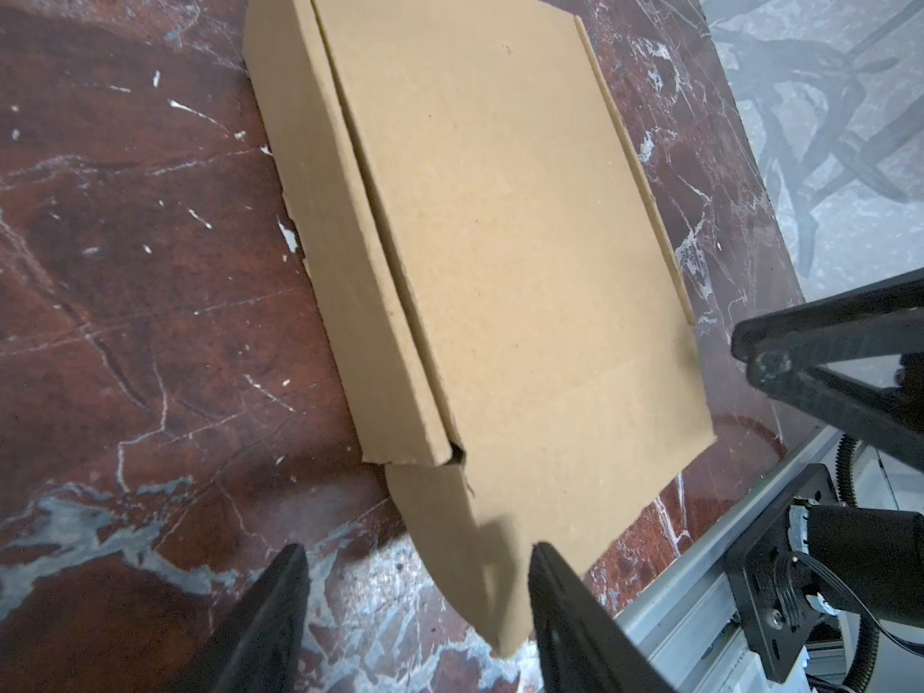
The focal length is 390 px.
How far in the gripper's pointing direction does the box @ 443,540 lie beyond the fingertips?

13 mm

